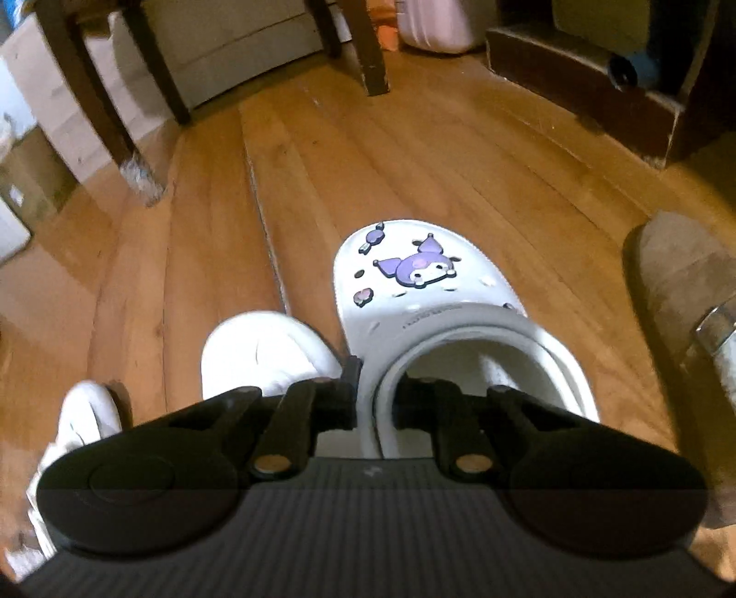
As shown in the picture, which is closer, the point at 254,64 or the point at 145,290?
the point at 145,290

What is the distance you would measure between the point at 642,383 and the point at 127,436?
273 millimetres

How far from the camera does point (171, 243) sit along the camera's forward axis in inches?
14.83

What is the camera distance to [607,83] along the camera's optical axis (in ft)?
0.913

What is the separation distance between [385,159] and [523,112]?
0.210 m

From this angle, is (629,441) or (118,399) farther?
(118,399)

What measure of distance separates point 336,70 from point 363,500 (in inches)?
29.76

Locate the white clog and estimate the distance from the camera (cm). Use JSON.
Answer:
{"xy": [442, 322], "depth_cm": 11.2}

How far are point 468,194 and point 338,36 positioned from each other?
69.0cm

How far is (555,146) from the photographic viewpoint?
1.093ft

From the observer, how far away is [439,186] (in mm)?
326

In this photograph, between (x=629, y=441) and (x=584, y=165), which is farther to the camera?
(x=584, y=165)

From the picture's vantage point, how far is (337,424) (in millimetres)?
94

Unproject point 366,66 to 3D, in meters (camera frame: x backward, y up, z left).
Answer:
(-0.445, 0.346, 0.008)

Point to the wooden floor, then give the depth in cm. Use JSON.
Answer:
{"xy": [460, 161], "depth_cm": 34.4}

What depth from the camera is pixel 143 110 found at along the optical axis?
675 millimetres

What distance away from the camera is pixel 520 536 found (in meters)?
0.041

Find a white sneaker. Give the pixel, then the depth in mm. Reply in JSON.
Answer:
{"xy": [262, 350], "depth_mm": 195}

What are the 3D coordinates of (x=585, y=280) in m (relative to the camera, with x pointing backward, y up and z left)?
(-0.233, 0.010, -0.167)

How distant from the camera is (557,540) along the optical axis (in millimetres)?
38
